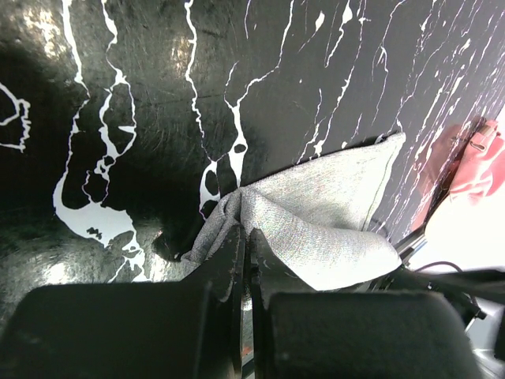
side shift to align with the creased cloth near x=312, y=209 ... 4.2 cm right
the creased cloth near x=312, y=209 range from camera ... 21.2 cm
